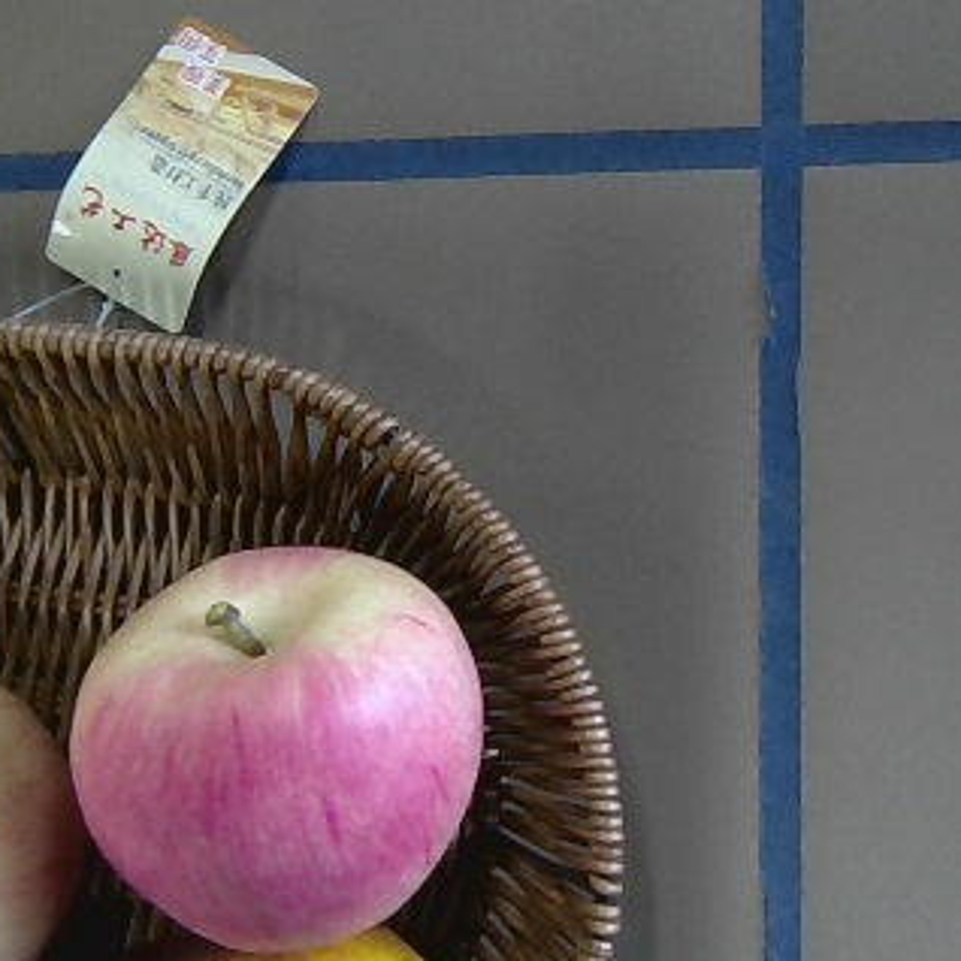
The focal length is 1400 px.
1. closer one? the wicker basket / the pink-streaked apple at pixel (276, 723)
The pink-streaked apple.
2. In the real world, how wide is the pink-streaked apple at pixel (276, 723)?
8.0 centimetres.
